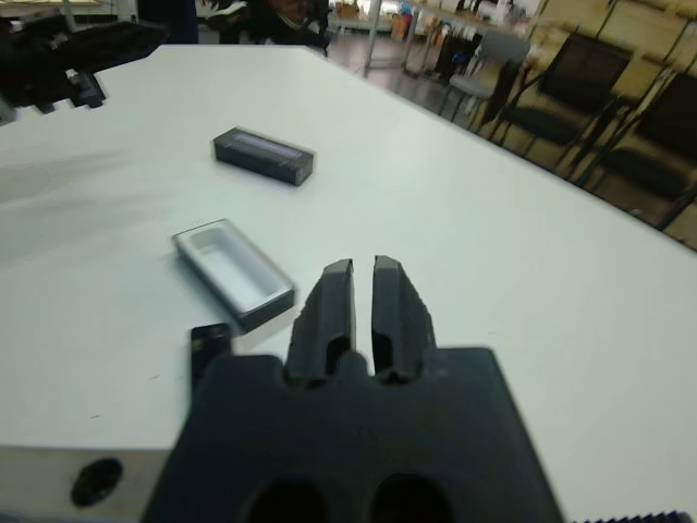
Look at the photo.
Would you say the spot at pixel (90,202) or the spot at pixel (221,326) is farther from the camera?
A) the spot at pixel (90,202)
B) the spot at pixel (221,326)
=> A
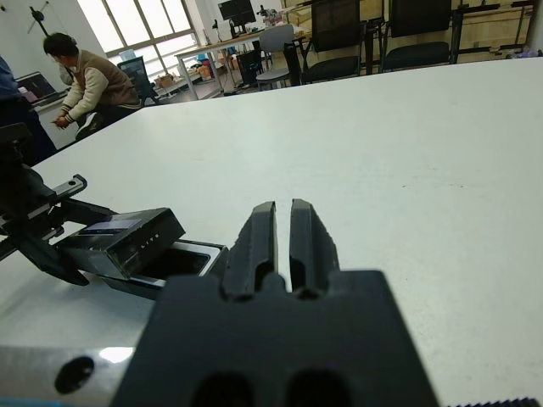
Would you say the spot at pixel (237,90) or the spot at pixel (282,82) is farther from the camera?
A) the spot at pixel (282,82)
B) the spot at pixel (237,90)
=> B
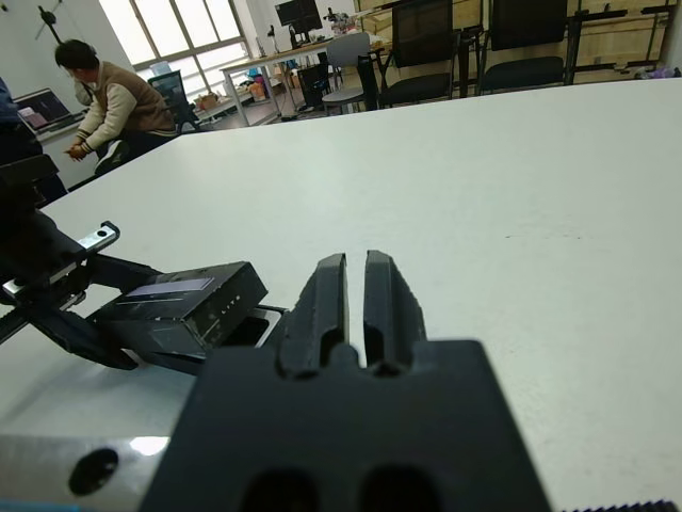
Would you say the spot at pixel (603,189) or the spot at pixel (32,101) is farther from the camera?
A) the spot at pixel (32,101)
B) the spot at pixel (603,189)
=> A
